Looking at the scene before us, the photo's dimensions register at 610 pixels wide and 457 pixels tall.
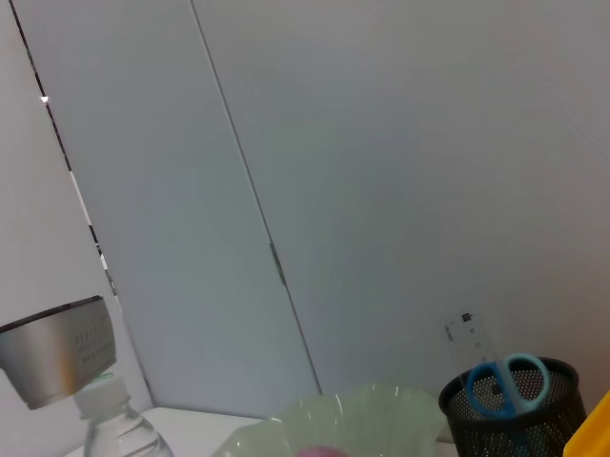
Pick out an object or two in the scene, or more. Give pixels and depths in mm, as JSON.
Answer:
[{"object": "pen holder", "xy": [515, 440], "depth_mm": 317}]

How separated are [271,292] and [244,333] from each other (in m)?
0.089

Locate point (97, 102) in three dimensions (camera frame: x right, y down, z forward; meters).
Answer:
(-0.284, -0.170, 0.772)

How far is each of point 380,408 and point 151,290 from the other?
418 millimetres

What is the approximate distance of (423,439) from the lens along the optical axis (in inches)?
18.86

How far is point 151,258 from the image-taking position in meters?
0.800

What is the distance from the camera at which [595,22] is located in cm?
34.7

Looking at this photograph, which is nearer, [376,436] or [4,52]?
[376,436]

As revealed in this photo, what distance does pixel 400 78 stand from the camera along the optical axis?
44.5 centimetres

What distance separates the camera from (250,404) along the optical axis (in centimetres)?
73.1

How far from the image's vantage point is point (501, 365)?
37.3 centimetres

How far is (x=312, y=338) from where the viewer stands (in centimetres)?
61.0

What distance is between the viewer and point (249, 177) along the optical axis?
0.602 m

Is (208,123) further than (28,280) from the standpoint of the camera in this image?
No

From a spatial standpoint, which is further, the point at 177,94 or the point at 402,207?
the point at 177,94

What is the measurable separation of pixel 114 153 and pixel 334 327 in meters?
0.404

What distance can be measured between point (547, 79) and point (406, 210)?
0.493 feet

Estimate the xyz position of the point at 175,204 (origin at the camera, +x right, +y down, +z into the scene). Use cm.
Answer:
(-16.8, -3.2, 71.6)
